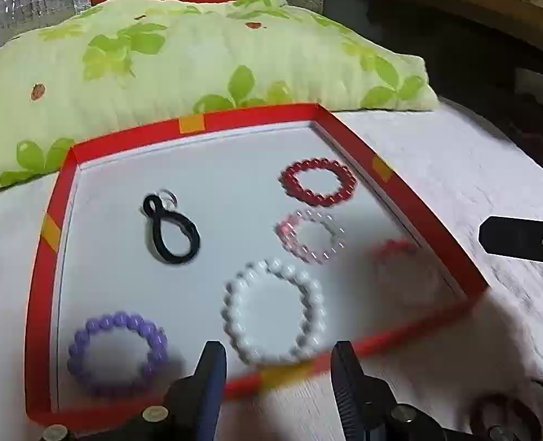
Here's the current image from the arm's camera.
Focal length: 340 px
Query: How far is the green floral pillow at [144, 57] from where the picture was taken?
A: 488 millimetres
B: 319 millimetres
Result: B
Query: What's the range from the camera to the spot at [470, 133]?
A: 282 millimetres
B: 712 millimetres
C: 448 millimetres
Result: C
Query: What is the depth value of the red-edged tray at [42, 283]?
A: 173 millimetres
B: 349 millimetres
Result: A
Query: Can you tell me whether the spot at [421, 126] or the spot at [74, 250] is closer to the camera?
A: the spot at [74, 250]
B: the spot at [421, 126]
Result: A
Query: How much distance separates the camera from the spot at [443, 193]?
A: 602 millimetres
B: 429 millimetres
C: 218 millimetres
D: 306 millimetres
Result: D
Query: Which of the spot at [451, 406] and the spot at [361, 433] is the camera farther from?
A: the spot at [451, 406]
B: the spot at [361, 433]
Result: A
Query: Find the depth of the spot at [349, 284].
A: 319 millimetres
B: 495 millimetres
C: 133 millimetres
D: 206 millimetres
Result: D
